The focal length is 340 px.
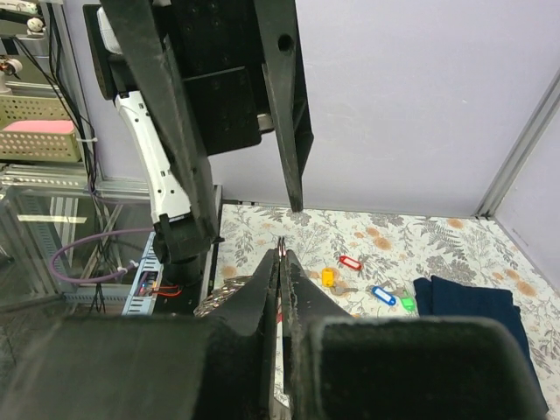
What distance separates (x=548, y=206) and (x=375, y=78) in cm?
49.1

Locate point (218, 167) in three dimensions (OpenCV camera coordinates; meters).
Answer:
(-0.157, -0.113, 0.834)

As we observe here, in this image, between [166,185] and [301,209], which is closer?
[301,209]

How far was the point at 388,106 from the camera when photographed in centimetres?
76.0

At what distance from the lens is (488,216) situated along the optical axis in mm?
944

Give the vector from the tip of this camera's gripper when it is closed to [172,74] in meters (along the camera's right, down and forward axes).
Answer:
(-0.050, -0.083, 0.009)

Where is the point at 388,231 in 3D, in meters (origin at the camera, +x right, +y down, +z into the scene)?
(0.245, 0.041, 0.799)

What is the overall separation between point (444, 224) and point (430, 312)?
0.319 meters

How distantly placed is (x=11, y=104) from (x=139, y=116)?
0.768m

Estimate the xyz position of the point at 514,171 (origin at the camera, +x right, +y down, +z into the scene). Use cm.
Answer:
(58.7, -10.6, 85.8)

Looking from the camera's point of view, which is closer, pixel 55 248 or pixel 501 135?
pixel 55 248

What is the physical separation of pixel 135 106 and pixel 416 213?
75.8cm

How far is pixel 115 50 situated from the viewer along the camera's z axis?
457 millimetres

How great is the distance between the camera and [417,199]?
926 mm

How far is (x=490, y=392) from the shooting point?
0.030 m

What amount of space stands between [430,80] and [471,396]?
820 mm

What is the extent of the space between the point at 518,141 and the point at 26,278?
3.558ft

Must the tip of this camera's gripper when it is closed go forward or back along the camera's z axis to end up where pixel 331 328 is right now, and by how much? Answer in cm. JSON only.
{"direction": "back", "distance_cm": 11.6}

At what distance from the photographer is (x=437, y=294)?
630 millimetres

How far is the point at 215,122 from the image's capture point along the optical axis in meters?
0.202

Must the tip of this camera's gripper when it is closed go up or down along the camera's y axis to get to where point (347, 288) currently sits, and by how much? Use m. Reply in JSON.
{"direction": "down", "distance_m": 0.122}

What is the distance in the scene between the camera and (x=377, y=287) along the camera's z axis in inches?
25.74

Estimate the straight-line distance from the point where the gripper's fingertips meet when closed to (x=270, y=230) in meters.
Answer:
0.603

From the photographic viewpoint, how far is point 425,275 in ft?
2.298

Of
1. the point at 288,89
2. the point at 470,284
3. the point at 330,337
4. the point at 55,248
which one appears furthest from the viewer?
the point at 470,284

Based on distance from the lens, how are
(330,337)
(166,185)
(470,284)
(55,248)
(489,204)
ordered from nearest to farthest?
(330,337) → (166,185) → (55,248) → (470,284) → (489,204)
